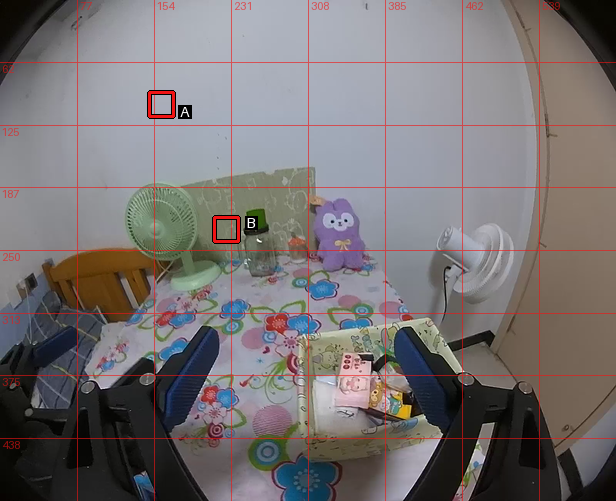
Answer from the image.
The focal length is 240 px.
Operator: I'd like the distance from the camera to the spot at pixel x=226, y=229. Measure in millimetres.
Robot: 754
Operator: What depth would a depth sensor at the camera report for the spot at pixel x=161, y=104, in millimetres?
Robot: 538
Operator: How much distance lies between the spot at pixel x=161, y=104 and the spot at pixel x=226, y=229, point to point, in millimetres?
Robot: 510
